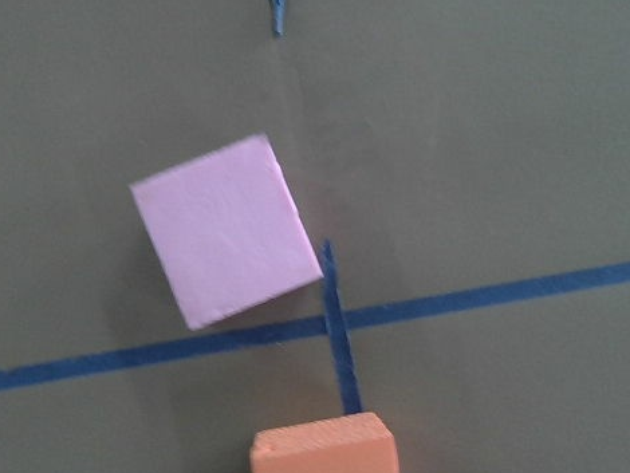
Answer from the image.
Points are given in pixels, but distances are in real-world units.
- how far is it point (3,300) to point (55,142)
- 85 mm
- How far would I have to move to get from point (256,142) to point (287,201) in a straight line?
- 29 mm
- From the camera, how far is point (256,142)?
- 265 mm
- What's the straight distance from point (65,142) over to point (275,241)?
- 137 mm
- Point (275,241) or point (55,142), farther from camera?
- point (55,142)
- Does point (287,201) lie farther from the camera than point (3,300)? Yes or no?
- no
